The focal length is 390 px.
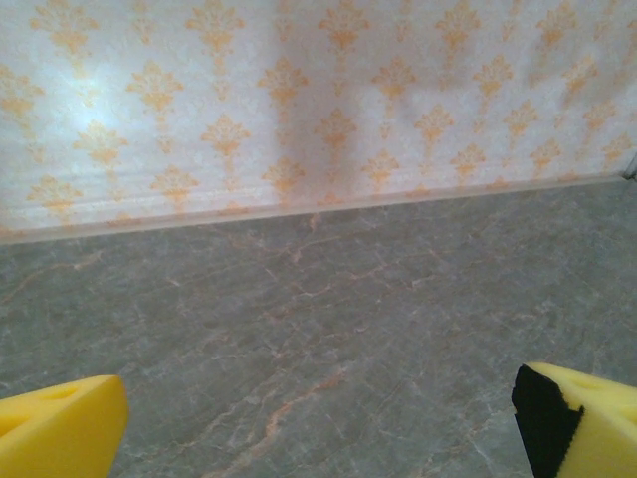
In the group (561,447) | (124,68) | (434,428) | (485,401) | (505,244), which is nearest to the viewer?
(561,447)

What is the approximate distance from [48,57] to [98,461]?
0.45 meters

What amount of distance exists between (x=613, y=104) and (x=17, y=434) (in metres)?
0.78

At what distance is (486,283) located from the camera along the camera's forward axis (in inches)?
17.41

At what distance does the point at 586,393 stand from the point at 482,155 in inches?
23.13

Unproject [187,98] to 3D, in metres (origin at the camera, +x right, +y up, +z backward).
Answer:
(-0.145, 0.163, -0.447)

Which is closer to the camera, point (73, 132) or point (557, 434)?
point (557, 434)

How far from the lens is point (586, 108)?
1.941 ft

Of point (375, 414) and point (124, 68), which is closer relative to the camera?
point (375, 414)

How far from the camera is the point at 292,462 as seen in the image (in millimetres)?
287

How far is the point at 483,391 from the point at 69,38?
51.5cm

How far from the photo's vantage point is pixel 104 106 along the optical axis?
0.43m

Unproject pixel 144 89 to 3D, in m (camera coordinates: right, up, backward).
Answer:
(-0.187, 0.167, -0.430)

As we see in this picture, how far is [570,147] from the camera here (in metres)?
0.63

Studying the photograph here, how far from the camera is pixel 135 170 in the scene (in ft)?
1.59

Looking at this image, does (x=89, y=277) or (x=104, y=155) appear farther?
(x=104, y=155)

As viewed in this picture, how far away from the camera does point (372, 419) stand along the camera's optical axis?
1.032 ft

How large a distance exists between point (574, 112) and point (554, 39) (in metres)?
0.13

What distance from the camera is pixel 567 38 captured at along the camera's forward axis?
51.4cm

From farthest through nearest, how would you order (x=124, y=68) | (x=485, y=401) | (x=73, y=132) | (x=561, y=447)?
(x=73, y=132) > (x=124, y=68) > (x=485, y=401) > (x=561, y=447)

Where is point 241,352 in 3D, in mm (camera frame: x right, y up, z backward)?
(-66, -103, -358)

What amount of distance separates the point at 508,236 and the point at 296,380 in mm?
346

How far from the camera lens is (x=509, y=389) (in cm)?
34.1
